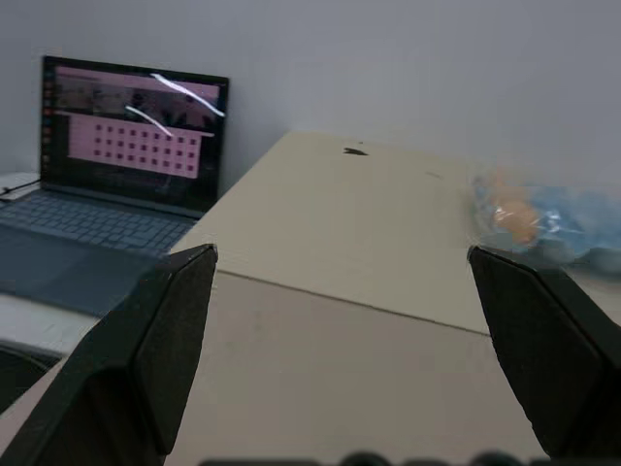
Between point (278, 267) and point (511, 303), the greater distance from the camera belongs to point (278, 267).
Between point (352, 136) and point (540, 204), the greater distance from the camera belongs to point (352, 136).
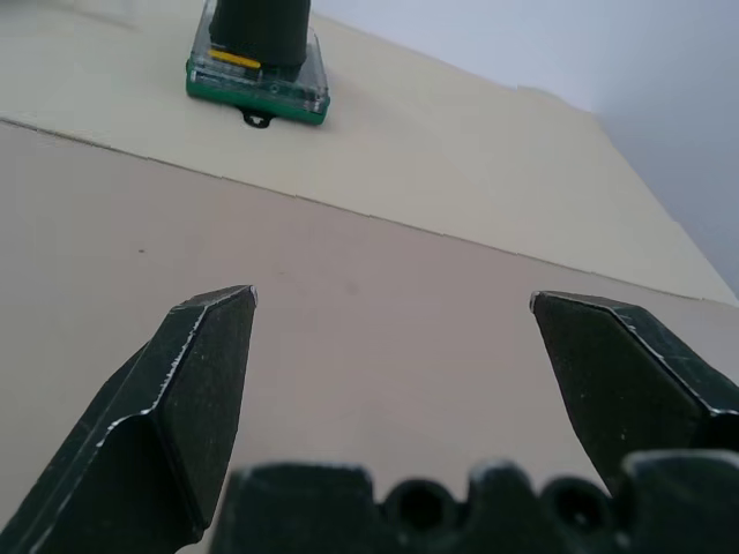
Between point (611, 435) and point (346, 238), the greater distance from the camera belongs to point (346, 238).
Between point (193, 308) and point (598, 287), the greater distance from the camera belongs to point (598, 287).
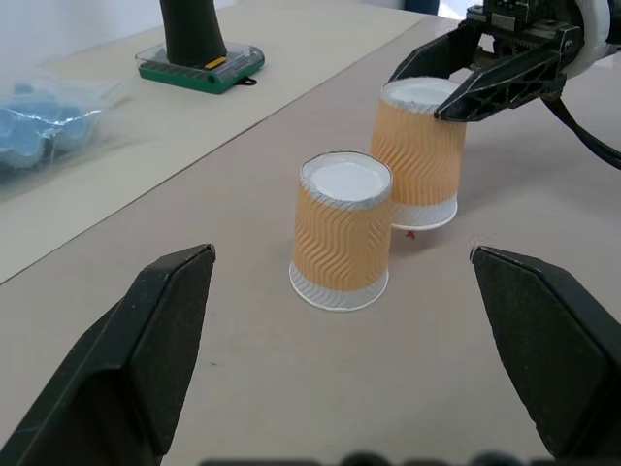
Between point (134, 425) and point (144, 100), the greater distance from the camera belongs to point (144, 100).
Between point (233, 445) and point (549, 216), the greater distance from the camera belongs to point (549, 216).
